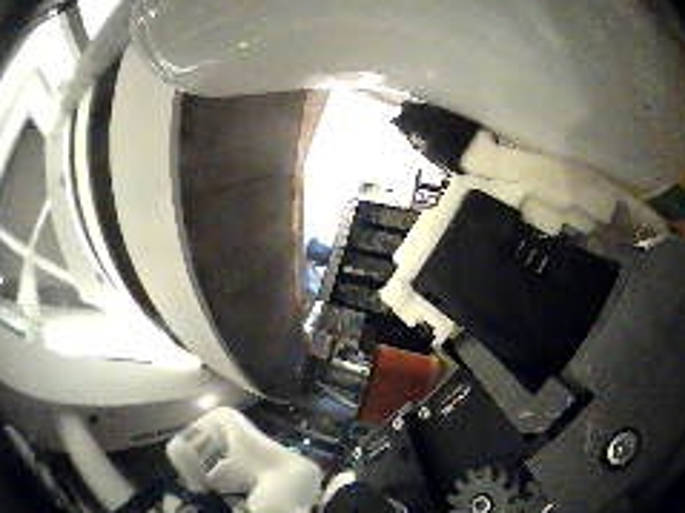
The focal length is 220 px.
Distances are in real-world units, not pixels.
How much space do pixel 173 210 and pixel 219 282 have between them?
0.85 m

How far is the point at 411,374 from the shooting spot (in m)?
2.36

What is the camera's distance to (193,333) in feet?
7.74

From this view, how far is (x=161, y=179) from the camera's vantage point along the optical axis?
1.10 meters

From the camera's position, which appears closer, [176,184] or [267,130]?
[176,184]

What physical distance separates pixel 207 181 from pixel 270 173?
0.72m

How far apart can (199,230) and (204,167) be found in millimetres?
469

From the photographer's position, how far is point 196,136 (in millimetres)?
1151

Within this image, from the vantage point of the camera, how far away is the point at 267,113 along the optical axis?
1632mm

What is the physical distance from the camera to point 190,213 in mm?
1358

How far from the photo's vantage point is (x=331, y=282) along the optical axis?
10.590 feet

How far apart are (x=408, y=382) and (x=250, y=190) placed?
2.68m

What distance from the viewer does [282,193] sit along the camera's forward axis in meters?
2.28

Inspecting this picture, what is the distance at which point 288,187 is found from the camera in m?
2.34

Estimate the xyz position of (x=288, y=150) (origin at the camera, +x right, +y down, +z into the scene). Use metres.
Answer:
(-0.573, -1.081, 2.077)

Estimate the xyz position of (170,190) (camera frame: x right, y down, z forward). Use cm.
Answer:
(-108.0, -39.0, 112.2)

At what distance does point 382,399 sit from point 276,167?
293.1 cm

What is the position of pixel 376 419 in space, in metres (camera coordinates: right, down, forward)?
(0.426, 2.214, 2.536)

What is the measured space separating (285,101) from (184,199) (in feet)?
4.21
